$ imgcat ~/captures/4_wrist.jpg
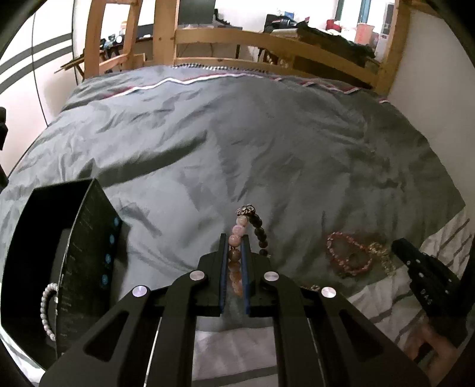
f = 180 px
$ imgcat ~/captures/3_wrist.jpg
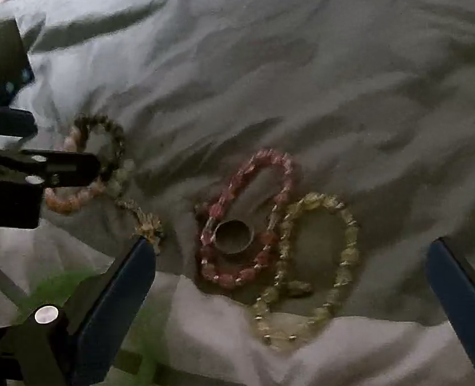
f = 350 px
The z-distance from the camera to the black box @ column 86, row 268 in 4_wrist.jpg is 10.0 centimeters.
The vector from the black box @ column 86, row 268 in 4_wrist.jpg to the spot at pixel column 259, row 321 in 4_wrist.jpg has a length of 15.3 centimeters.
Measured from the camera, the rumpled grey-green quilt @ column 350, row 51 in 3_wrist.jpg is 24.5 centimeters away.
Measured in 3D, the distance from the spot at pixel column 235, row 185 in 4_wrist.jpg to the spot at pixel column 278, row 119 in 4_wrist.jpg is 18.5 centimeters.
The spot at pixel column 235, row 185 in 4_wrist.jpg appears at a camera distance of 21.4 centimeters.
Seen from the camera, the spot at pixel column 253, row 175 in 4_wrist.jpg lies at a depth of 22.9 centimeters.
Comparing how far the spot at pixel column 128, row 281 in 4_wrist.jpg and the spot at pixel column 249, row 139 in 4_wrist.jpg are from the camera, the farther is the spot at pixel column 249, row 139 in 4_wrist.jpg.
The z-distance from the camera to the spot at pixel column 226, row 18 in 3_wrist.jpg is 29.2 centimeters.
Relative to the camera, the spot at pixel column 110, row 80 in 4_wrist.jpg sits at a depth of 34.9 centimeters.
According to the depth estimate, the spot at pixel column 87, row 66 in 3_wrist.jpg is 26.3 centimeters from the camera.
